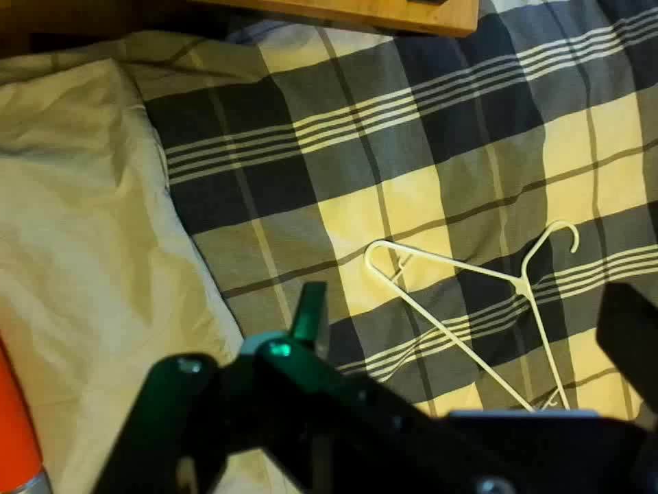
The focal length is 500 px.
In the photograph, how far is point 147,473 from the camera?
0.082m

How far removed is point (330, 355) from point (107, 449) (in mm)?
277

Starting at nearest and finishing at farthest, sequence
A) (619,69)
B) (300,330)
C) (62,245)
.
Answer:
(300,330) < (62,245) < (619,69)

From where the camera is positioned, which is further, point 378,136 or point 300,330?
point 378,136

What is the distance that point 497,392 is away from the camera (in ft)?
2.292

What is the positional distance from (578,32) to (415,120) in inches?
10.27

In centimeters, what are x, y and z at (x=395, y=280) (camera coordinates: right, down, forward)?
(8.6, 4.3, 64.4)

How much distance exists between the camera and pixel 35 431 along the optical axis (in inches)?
22.87

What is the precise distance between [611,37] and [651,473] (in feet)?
2.414

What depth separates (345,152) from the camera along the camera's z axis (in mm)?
605

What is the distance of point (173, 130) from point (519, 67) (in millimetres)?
432

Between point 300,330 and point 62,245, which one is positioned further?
point 62,245

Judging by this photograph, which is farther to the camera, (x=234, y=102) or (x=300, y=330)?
(x=234, y=102)

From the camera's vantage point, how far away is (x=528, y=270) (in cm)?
67.9

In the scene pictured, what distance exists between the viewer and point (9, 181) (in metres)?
0.546

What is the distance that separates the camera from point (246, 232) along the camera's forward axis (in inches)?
23.35

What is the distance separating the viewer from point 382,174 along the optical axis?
615 millimetres

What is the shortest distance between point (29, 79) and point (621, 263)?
2.597 ft

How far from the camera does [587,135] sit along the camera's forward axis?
650mm

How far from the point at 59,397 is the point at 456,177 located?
52.9 centimetres

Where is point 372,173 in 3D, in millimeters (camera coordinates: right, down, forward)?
(54, -90, 612)

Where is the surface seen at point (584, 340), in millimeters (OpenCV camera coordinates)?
(372, 137, 709)

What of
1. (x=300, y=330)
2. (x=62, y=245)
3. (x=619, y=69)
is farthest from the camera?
(x=619, y=69)
